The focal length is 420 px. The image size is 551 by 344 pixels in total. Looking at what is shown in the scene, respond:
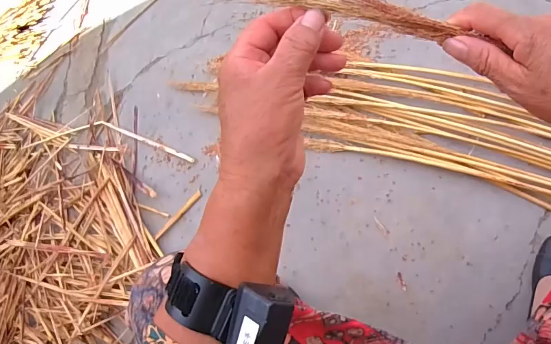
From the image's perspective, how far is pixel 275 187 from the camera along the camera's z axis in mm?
260

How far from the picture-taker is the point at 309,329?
38.7cm

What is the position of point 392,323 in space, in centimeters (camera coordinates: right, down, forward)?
(19.7, 25.8, 66.5)

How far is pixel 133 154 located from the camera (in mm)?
953

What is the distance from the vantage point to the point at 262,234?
0.264 m

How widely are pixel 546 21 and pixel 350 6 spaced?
0.413ft

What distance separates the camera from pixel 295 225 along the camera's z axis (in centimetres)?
77.7

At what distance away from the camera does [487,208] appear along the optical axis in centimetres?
65.7

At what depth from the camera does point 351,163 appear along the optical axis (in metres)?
0.759

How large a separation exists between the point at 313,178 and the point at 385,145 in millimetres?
144

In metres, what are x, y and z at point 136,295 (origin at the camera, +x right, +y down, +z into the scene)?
(-0.120, 0.097, 0.331)

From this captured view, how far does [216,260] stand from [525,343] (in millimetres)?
357

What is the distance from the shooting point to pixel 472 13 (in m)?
0.238

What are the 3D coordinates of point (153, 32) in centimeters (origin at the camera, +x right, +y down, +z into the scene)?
(-33.1, -37.2, 104.2)

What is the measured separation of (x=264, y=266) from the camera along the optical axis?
0.272 m
